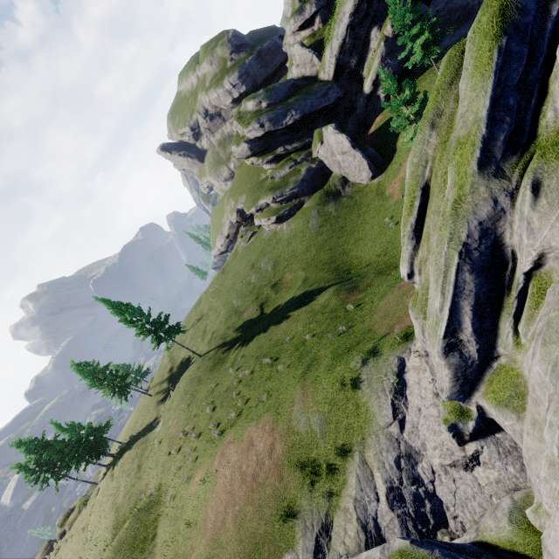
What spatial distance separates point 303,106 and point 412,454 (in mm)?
41922

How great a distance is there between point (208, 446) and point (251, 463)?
7996 mm

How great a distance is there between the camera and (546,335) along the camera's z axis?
622 cm

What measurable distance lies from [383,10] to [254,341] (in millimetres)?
41509

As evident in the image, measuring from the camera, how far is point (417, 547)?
8359mm

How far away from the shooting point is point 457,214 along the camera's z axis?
283 inches

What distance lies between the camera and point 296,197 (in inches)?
1734

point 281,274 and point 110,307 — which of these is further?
point 281,274

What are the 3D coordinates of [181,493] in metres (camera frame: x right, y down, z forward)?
(-7.97, 17.31, 22.66)

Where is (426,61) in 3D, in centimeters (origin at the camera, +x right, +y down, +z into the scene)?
(1520, -2250, 2886)

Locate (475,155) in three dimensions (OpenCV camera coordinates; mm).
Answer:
(4662, -2959, 6645)

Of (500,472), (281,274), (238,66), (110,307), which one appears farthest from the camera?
(238,66)

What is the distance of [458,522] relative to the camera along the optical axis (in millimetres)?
10523

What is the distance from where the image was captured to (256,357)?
2858 cm

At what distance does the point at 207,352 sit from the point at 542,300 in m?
37.5

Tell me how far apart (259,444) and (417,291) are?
45.7 ft

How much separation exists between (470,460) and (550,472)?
13.2ft

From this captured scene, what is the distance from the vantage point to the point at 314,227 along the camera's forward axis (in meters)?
39.9

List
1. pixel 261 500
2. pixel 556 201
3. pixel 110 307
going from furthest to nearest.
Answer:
1. pixel 110 307
2. pixel 261 500
3. pixel 556 201

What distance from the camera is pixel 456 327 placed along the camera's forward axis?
26.7 feet

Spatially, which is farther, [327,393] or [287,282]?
[287,282]

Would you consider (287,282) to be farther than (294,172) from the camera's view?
No

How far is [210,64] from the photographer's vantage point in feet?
204
